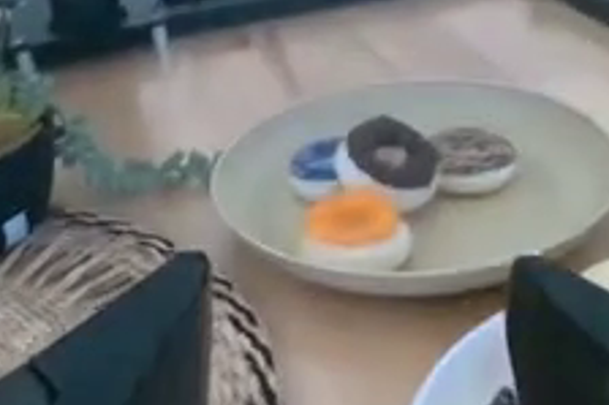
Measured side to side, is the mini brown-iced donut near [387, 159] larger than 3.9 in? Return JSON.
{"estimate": false}

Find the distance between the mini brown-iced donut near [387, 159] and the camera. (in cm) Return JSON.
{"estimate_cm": 43}

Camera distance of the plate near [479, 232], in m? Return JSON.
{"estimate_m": 0.41}

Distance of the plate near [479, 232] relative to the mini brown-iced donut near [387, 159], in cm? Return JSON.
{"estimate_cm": 6}

